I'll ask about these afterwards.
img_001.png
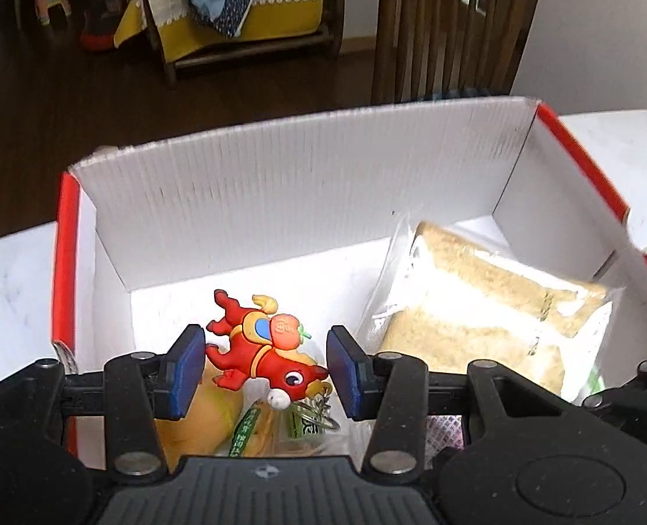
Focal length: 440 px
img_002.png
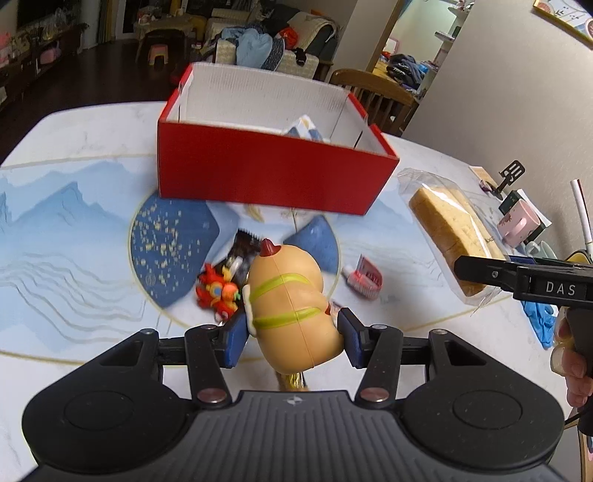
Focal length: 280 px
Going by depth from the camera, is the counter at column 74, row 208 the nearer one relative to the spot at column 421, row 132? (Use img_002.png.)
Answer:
Yes.
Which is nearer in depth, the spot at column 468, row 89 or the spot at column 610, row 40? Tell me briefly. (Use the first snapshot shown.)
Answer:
I'd say the spot at column 610, row 40.
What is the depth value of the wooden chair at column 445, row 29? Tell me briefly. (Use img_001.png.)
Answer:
Looks like 899mm.
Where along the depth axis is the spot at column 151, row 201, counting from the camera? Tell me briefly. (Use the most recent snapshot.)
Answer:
Approximately 302mm.
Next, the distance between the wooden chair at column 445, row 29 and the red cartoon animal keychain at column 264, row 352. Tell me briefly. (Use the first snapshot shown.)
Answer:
Somewhere around 996mm.
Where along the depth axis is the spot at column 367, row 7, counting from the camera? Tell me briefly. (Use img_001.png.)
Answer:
That's 1737mm.
